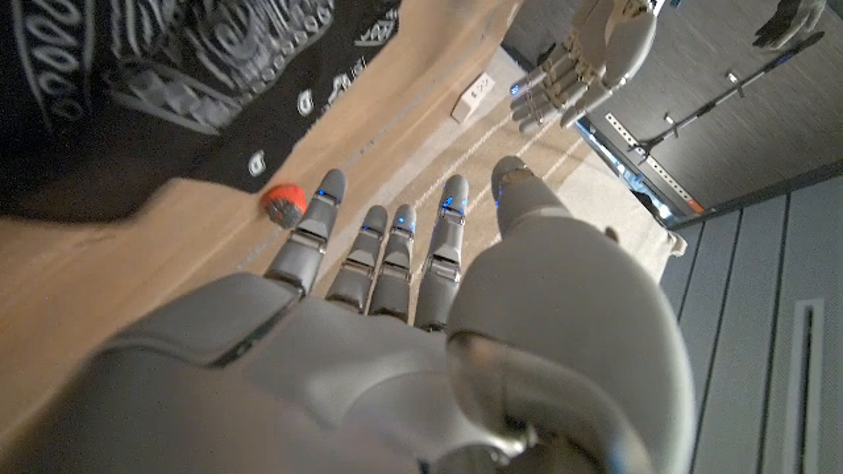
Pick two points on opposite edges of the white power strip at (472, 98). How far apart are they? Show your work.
Real span ≈ 15.4 cm
Edges: (455, 117), (491, 77)
Span in the image = √((491 − 455)² + (117 − 77)²) = 54 px
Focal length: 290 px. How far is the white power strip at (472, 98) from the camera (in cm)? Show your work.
Depth = focal length × real span ÷ span in the image = 290 × 15.4 ÷ 54 = 82.7 cm
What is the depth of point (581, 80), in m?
0.372
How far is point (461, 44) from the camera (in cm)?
53.1
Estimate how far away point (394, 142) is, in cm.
58.9
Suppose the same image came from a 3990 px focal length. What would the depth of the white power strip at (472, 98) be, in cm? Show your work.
Depth = focal length × real span ÷ span in the image = 3990 × 15.4 ÷ 54 = 1137.9 cm
